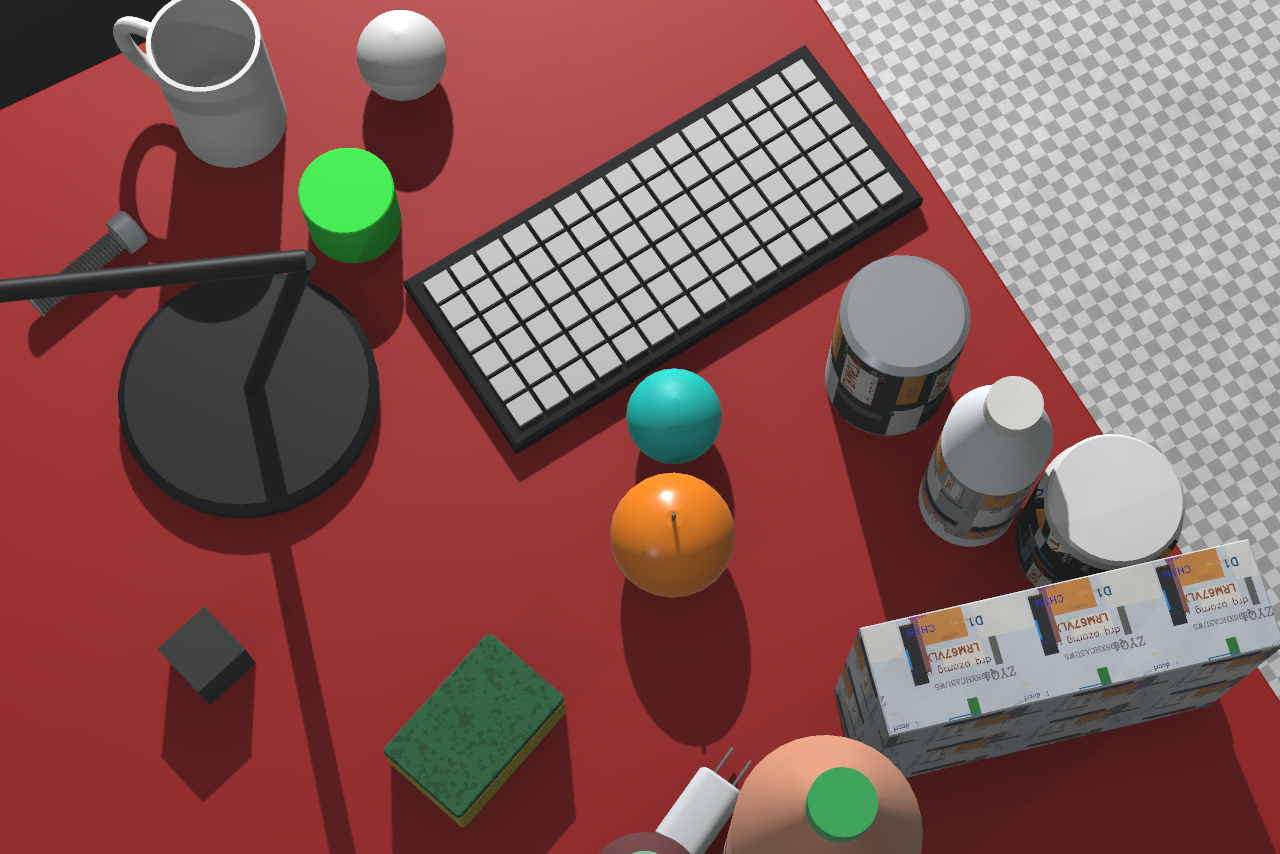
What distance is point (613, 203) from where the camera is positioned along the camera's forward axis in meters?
1.328

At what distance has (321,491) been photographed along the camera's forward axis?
127.5 centimetres

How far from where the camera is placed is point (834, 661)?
49.21 inches

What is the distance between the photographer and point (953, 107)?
2.231 meters

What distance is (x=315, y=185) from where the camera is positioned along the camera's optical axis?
1.301 m

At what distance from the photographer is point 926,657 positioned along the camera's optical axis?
1091 mm

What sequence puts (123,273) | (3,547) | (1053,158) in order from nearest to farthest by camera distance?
(123,273), (3,547), (1053,158)

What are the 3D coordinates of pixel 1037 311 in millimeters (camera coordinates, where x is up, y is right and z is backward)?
(117, 401, -2156)

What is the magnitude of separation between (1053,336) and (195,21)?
1098mm

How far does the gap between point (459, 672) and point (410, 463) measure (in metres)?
0.147

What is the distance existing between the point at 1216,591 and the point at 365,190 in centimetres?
55.4

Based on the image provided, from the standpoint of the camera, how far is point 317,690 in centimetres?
124.4

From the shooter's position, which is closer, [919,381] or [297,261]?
[297,261]

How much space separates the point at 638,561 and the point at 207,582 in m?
0.261

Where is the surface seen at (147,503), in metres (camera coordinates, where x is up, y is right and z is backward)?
(-0.046, -0.296, -1.281)

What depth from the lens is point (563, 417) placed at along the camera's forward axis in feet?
4.218
